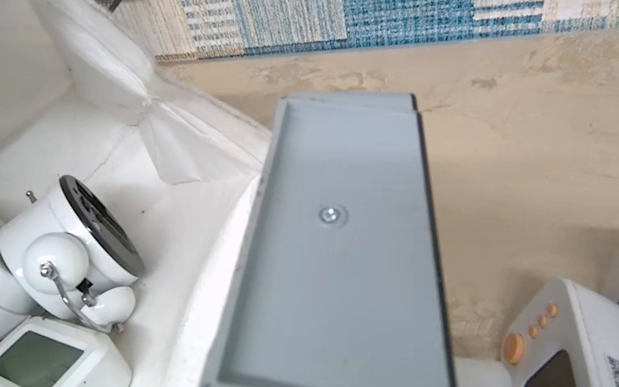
The depth of the grey-blue square alarm clock near [337, 251] is ten centimetres.
The depth of point [495, 20] is fifty centimetres.
The depth of the white twin-bell clock near [76, 246] is twenty-eight centimetres.
The depth of point [412, 176] is eleven centimetres.
The depth of point [210, 36] is fifty-nine centimetres.
The depth of point [26, 334] is twenty-eight centimetres.
